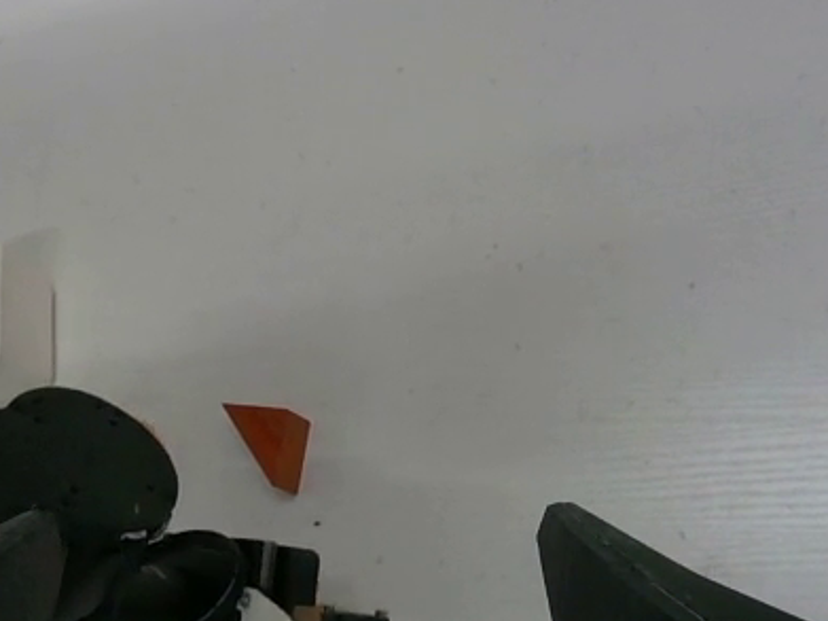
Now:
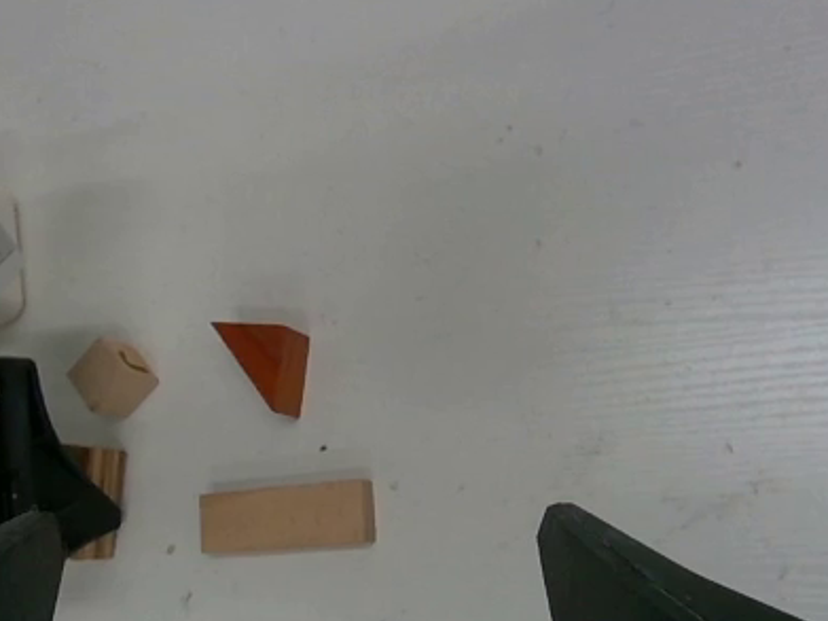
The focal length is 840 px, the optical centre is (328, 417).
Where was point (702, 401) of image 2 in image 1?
[658, 492]
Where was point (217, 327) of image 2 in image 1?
[227, 408]
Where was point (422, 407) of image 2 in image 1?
[408, 489]
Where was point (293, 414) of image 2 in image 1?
[291, 490]
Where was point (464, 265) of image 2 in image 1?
[452, 364]
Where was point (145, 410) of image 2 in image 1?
hidden
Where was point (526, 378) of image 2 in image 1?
[502, 466]
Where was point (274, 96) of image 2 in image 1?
[291, 209]
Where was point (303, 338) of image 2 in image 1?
[305, 421]
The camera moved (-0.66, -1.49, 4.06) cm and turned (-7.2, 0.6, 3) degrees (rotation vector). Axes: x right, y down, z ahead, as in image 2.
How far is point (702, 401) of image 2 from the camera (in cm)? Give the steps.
Match in image 1: (658, 492)
Lens distortion: small
With the camera's turn undone = (658, 492) rotated by (7.2, -0.6, -3) degrees = (648, 369)
Disparity in x = 648 − 702 = -54 px
Pixels from centre = 648 − 328 = 320 px
Depth = (focal length × move right − pixels from centre × move ahead) ÷ disparity = (840 × (-0.66) − 320 × 4.06) ÷ (-54) = (-554.4 − 1299.2) ÷ (-54) = -1853.6 ÷ (-54) = 34.3 cm
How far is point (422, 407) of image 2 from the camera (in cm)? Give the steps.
Match in image 1: (408, 489)
Lens distortion: small
With the camera's turn undone = (408, 489) rotated by (7.2, -0.6, -3) degrees = (400, 379)
Disparity in y = 379 − 407 = -28 px
Pixels from centre = 379 − 417 = -38 px
Depth = (focal length × move down − pixels from centre × move ahead) ÷ disparity = (840 × (-1.49) − (-38) × 4.06) ÷ (-28) = (-1251.6 − (-154.28)) ÷ (-28) = -1097.32 ÷ (-28) = 39.2 cm
